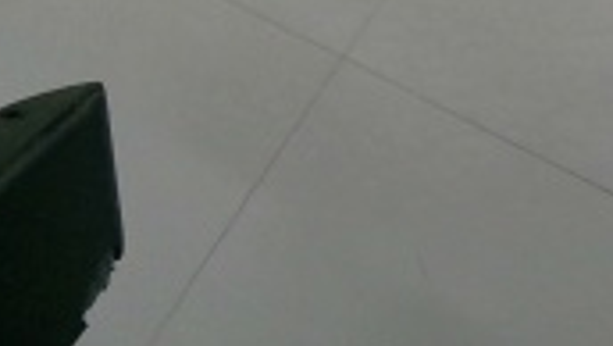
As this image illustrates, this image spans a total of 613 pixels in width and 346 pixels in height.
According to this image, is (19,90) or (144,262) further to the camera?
(19,90)

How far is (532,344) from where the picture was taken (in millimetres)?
176

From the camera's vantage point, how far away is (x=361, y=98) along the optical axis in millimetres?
204

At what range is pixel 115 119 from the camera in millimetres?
219

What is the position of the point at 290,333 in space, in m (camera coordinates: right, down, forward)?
(-0.003, 0.037, 0.190)

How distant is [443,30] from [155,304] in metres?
0.101

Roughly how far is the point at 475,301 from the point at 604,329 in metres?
0.030

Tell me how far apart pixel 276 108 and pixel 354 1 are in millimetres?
37

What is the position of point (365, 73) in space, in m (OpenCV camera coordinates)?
(0.016, -0.027, 0.206)

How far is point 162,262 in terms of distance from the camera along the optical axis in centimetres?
20.2

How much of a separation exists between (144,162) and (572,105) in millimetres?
112

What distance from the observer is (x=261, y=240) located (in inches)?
7.80

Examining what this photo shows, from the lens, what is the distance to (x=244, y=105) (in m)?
0.211

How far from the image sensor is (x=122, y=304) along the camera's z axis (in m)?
0.201

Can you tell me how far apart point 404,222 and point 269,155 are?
0.131 feet

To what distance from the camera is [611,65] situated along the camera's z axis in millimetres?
191

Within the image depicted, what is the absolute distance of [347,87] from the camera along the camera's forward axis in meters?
0.205

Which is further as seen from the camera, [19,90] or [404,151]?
[19,90]

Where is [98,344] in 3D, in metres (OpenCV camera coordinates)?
(-0.049, 0.040, 0.200)

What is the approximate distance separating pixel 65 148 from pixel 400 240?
0.117 m
